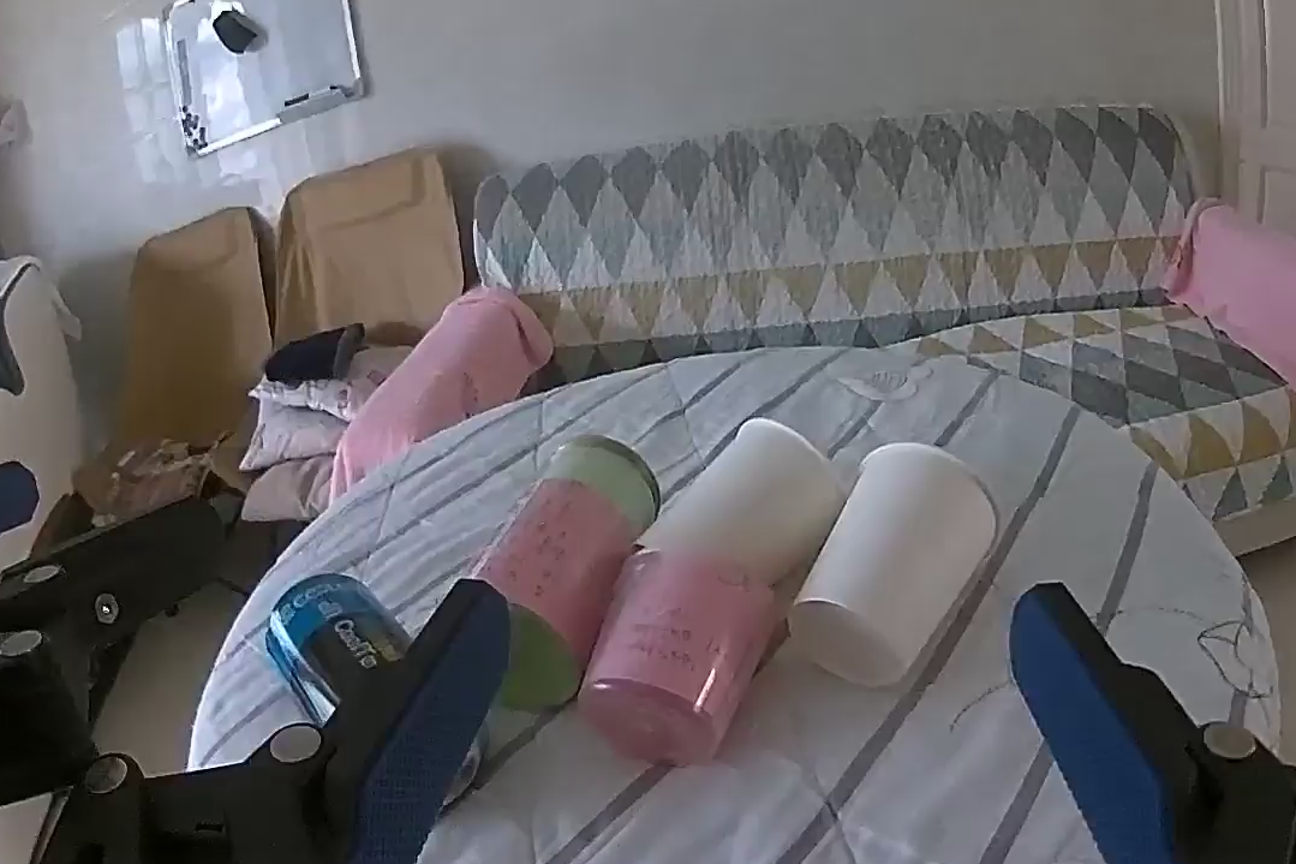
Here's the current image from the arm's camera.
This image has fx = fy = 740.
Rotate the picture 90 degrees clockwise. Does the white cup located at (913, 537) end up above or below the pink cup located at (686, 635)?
below
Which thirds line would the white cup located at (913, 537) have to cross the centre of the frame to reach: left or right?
left
